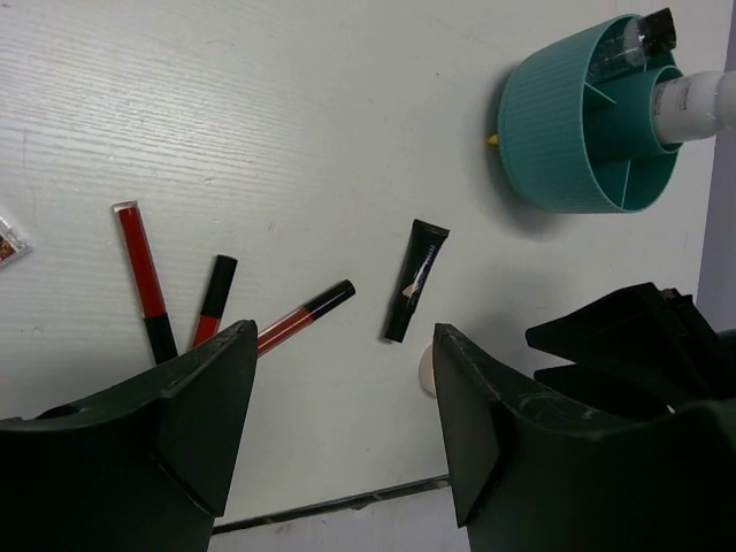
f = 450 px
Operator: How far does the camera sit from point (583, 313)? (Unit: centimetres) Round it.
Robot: 31 cm
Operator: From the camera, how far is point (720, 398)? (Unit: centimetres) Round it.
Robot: 24 cm
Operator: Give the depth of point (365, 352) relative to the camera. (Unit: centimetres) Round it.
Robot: 35 cm
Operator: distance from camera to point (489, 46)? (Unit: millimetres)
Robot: 389 mm
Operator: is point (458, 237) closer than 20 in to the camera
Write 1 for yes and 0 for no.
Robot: 1
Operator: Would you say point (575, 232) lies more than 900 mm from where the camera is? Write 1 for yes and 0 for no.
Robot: 0
